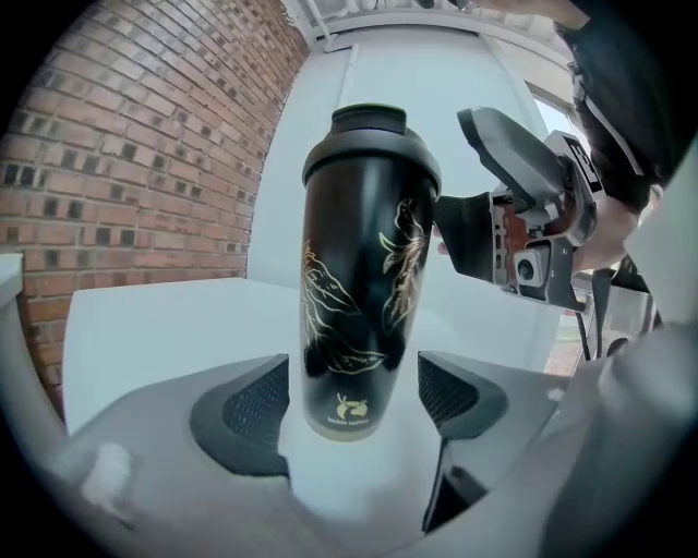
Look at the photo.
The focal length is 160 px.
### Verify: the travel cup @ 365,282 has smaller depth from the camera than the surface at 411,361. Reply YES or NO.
YES

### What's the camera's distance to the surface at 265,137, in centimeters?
About 63.1 centimetres from the camera.

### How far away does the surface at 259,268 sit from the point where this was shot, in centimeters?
It's roughly 69.9 centimetres from the lens.

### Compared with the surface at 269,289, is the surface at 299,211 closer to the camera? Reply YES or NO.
NO

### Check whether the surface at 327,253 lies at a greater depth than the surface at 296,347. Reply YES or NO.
NO

